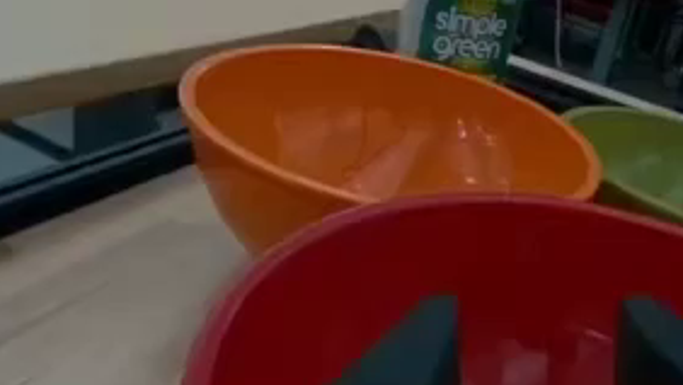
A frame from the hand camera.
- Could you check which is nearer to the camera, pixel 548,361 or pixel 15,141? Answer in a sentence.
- Pixel 548,361 is nearer the lens.
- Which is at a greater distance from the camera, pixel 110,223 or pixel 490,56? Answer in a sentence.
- Pixel 490,56 lies farther out.
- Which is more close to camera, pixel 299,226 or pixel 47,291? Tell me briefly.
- Pixel 299,226, I think.
